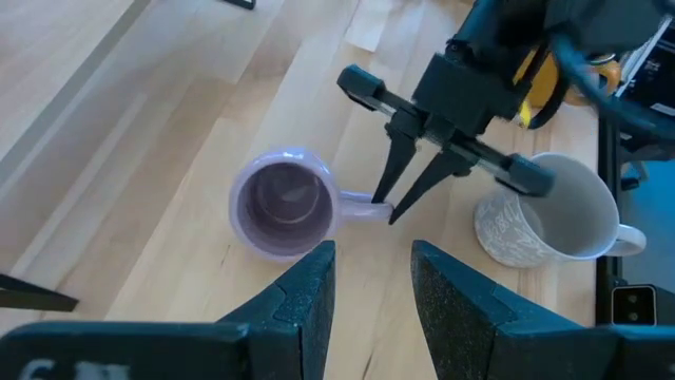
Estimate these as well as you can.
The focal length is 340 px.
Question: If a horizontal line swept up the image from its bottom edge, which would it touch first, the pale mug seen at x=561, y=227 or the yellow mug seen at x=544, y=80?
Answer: the pale mug

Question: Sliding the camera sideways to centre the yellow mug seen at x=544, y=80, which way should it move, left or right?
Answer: right

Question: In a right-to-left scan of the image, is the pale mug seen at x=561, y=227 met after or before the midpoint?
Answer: before

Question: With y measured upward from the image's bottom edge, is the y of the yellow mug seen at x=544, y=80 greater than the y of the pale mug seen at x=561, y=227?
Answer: yes

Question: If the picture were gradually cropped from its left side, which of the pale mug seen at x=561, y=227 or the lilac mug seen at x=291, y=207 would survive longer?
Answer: the pale mug

